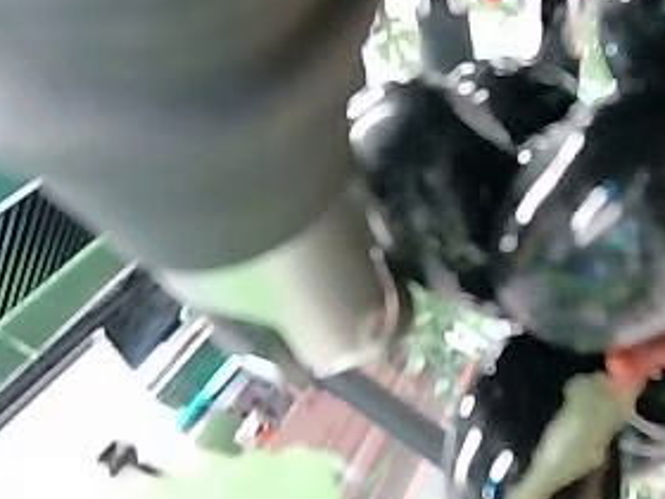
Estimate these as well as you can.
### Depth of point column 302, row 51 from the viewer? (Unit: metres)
0.062 m

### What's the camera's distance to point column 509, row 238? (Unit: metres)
0.095 m

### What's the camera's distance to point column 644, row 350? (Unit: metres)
0.092 m

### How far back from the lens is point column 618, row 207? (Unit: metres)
0.082 m

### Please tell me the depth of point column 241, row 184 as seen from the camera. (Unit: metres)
0.070 m

